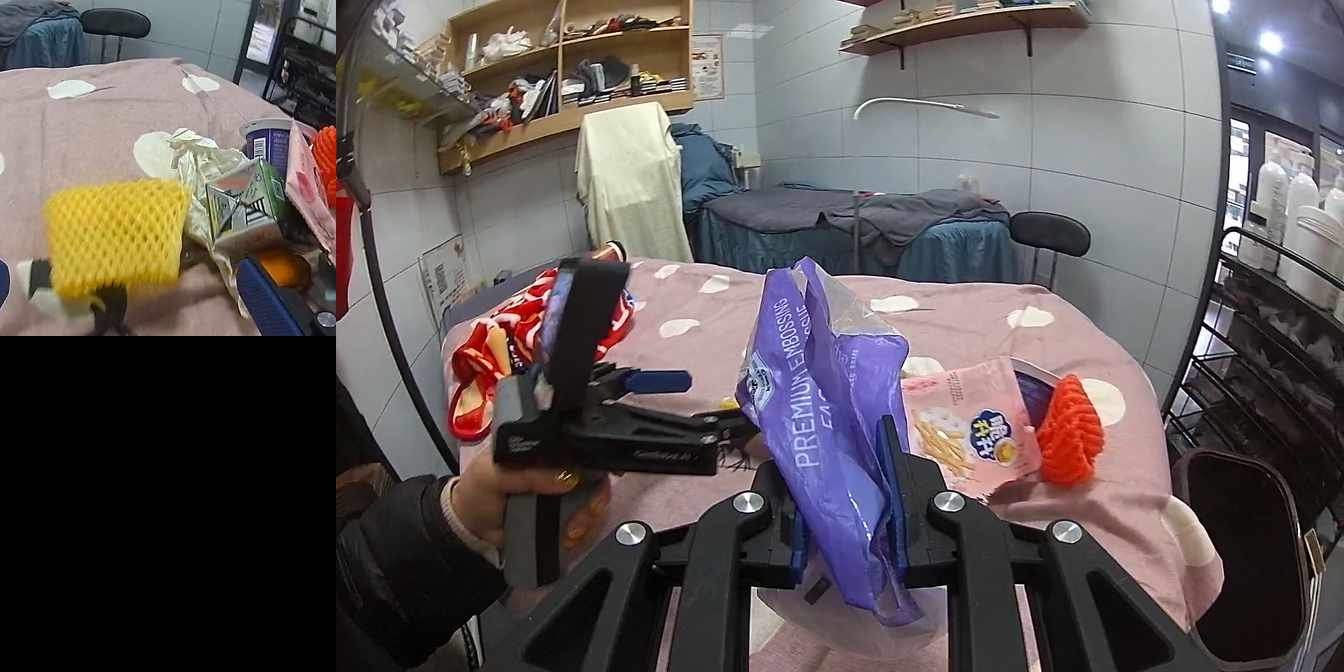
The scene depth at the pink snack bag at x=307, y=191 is 15.8 cm.
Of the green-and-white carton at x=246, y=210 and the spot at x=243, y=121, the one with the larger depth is the spot at x=243, y=121.
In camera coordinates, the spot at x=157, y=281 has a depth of 13.6 cm.
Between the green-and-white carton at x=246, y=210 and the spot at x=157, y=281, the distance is 6.7 cm.
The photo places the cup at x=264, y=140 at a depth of 28.6 cm.
